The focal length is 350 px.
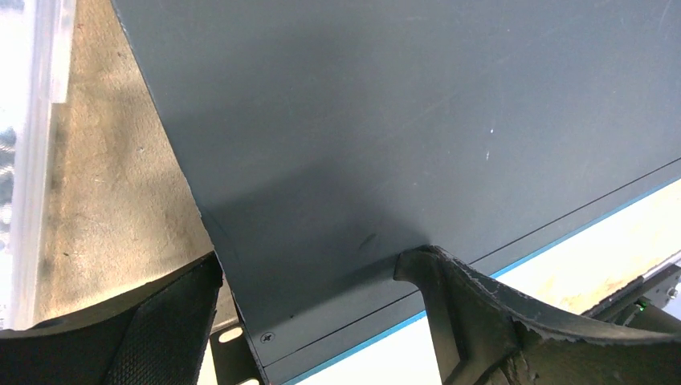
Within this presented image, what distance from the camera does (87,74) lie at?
10.7 cm

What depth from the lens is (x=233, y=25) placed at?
0.089 m

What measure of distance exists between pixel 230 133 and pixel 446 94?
7.8cm

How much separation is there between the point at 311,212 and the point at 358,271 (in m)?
0.039

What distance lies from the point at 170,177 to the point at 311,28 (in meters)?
0.078

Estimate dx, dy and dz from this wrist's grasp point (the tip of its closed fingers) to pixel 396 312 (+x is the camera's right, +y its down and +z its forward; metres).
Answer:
(0.033, 0.033, 0.020)

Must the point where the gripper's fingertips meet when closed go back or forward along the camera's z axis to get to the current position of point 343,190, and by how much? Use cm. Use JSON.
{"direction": "back", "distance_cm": 2.3}

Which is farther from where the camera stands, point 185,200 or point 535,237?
point 535,237

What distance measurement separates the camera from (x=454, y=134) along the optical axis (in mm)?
136

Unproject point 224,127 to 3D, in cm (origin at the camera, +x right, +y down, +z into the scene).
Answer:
(-3.5, -2.0, 9.9)

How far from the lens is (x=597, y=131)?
0.173 m

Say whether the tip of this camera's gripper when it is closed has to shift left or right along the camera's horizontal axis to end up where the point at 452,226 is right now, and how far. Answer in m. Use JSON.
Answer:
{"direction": "right", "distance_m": 0.057}

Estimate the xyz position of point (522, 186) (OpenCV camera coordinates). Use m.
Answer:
(0.086, -0.004, 0.167)

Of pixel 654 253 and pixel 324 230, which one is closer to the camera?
pixel 324 230

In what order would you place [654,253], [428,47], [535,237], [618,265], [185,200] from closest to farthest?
[428,47] → [185,200] → [535,237] → [618,265] → [654,253]

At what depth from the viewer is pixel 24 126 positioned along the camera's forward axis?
106 mm

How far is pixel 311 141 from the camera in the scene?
0.368 feet

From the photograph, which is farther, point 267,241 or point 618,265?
point 618,265

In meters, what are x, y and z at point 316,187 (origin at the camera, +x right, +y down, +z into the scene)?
(-0.010, -0.003, 0.120)

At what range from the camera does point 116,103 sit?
11.4 cm

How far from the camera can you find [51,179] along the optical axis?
0.376 feet

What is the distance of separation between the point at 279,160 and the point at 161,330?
0.057 meters

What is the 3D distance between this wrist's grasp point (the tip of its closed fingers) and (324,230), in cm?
2.1

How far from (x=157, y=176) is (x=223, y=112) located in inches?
2.01

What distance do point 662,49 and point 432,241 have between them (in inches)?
5.89

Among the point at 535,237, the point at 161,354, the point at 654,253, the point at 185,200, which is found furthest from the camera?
the point at 654,253

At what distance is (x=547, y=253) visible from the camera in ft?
0.958
